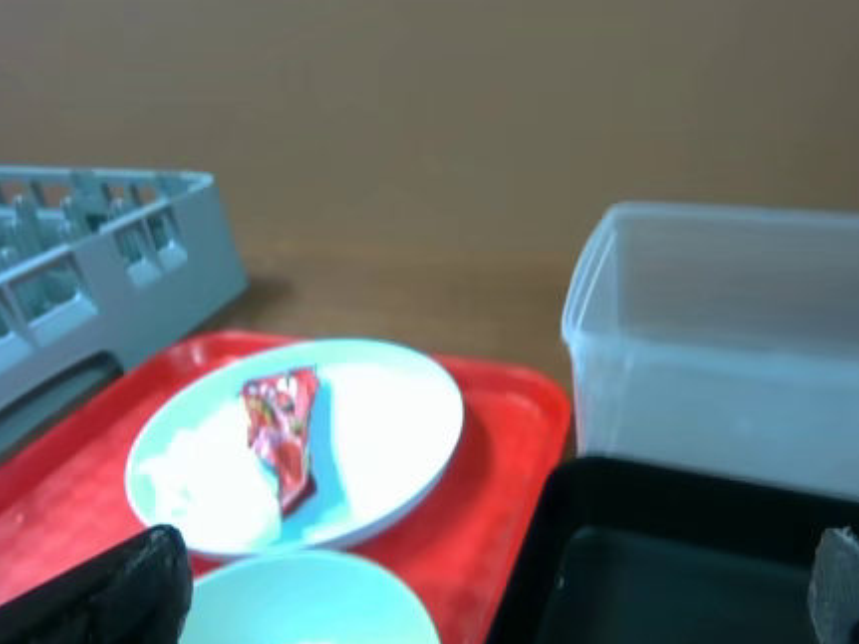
Operator: Which side of the frame must the red wrapper near (x=278, y=395) be shifted toward so it is in line with the gripper?
Robot: right
Operator: Looking at this image, is the red wrapper near (x=278, y=395) placed to the right or the left of the red tray near (x=42, y=513)?
Robot: right
Operator: Relative to the photo, should the red wrapper near (x=278, y=395) be pushed down or up so it arrives at the red tray near (x=42, y=513)?
Robot: down
